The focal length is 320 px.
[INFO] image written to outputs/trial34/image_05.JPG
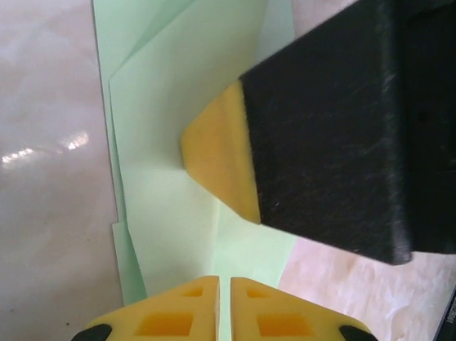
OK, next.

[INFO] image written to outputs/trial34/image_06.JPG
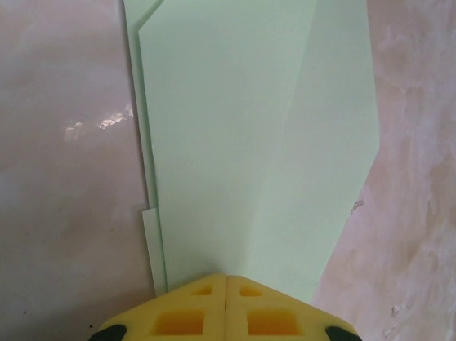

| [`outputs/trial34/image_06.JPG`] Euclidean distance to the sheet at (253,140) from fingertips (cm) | 4.5 |
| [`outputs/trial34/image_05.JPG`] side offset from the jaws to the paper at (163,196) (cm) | left 2.1 |
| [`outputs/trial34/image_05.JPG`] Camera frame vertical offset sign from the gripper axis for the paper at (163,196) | up |
